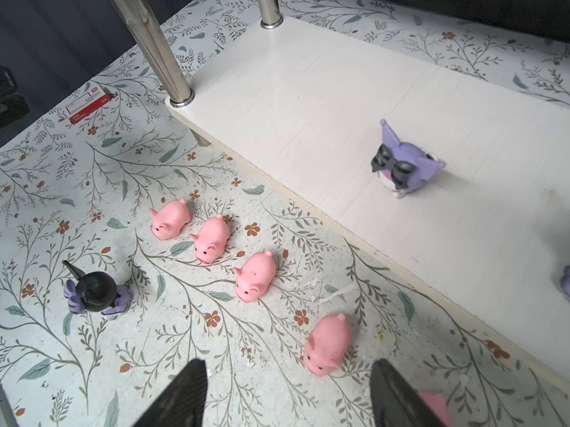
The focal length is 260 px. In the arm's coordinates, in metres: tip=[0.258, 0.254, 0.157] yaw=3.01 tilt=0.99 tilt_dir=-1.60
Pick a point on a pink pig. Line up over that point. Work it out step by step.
Pink pig: at (214, 234)
Spot straight below the gripper: (311, 377)
Error right in the image ≈ -0.093 m
Error up in the image ≈ 0.122 m
Image right, in the arm's axes = (cos(yaw), sin(yaw)) = (cos(3.01), sin(3.01)) = (-0.991, 0.131)
Image up, in the arm's axes = (-sin(yaw), cos(yaw)) = (-0.131, -0.991)
Move = error right × image right + error up × image up = -0.093 × (-0.991, 0.131) + 0.122 × (-0.131, -0.991) = (0.076, -0.133) m
New position = tip + move = (0.258, 0.254) + (0.076, -0.133) = (0.334, 0.121) m
Length of the move = √(0.076² + (-0.133)²) = 0.153 m
Lined up before the move (within 0.02 m)? 0.153 ≥ 0.02, so no
